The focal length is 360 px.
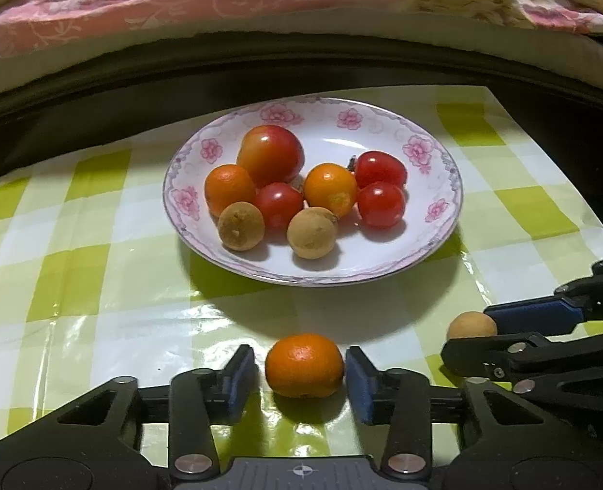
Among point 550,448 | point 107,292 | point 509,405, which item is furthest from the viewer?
point 107,292

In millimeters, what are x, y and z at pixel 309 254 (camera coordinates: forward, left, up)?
(187, -4, -5)

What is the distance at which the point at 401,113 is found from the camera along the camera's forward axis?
30.6 cm

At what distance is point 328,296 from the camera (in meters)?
0.189

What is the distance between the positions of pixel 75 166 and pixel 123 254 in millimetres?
137

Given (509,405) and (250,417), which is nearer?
(509,405)

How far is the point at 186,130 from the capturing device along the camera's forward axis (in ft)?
0.965

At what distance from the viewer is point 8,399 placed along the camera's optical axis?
0.445 feet

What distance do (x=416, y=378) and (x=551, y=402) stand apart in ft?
0.139

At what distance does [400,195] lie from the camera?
0.203 meters

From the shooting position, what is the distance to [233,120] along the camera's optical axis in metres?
0.260

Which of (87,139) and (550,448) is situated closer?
(550,448)

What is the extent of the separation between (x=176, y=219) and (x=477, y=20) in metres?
0.309

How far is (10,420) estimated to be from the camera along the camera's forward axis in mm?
128

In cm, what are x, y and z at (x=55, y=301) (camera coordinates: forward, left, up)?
(18.3, 15.1, -3.1)

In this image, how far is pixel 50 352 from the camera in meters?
0.159

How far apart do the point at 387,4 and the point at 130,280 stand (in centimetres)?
28.1
